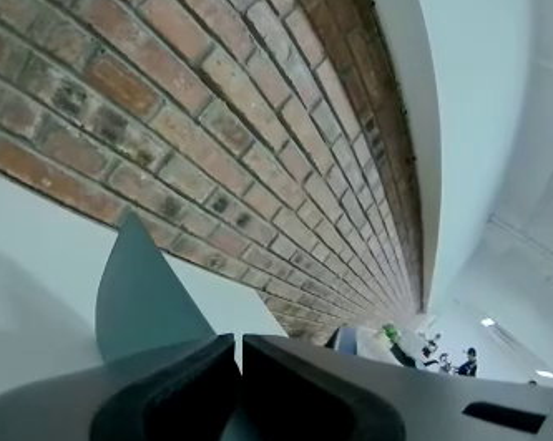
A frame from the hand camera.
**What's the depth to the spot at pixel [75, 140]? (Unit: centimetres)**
28.0 centimetres

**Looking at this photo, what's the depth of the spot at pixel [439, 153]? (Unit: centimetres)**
71.0 centimetres

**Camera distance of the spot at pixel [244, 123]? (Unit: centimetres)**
43.9 centimetres

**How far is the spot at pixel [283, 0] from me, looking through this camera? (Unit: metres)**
0.355 metres

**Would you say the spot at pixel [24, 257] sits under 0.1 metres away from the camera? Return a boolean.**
false

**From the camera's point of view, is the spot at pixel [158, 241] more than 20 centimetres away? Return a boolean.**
true

